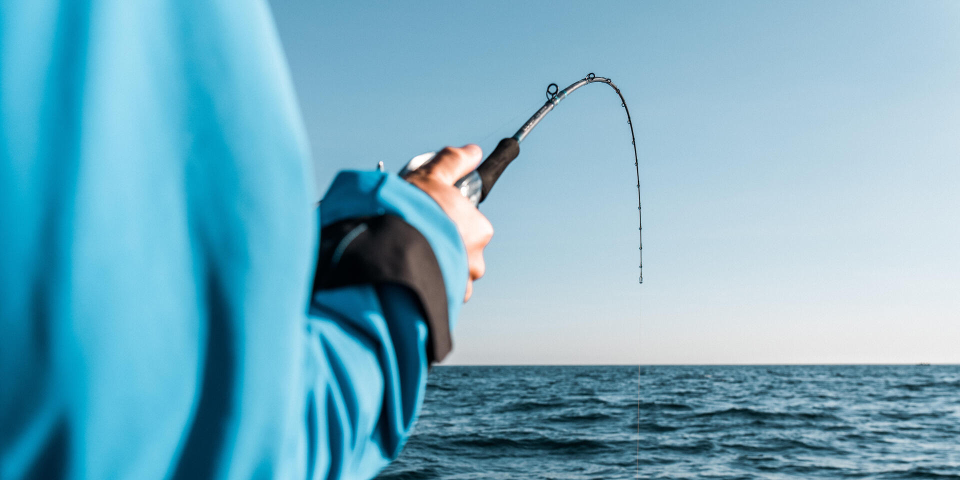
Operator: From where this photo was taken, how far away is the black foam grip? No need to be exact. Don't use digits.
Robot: Nine hundred seven millimetres.
